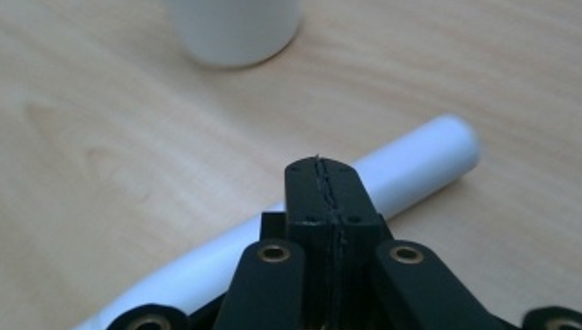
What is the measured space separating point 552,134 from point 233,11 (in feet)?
0.50

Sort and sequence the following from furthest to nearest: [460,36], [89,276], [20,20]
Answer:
[20,20] > [460,36] > [89,276]

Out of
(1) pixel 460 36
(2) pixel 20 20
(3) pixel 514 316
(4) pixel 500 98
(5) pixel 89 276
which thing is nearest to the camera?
(3) pixel 514 316

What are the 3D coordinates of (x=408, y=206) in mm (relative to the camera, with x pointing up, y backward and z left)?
(-16, -154, -46)

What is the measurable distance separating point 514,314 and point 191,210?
127 mm

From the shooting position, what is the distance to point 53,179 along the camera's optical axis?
183 millimetres

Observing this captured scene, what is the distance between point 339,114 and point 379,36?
58 millimetres

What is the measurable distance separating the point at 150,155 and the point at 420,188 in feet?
0.40

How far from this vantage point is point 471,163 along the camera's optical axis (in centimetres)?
15.4

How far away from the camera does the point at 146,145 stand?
7.43 inches

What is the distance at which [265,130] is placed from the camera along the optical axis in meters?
0.19

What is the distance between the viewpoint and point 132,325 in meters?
0.06

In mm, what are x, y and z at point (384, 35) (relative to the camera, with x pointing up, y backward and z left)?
(71, -214, -51)

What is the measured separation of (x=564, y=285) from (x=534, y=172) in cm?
4.6

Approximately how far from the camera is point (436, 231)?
15.2 centimetres

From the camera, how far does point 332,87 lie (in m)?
0.20

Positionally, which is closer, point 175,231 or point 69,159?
point 175,231

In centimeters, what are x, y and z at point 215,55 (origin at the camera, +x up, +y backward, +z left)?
(5.7, -20.2, 3.9)

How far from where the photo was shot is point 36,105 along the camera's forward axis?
0.21 metres

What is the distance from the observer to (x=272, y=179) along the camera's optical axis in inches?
6.76

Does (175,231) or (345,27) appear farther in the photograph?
(345,27)

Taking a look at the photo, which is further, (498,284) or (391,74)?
(391,74)

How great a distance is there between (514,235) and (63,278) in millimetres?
177
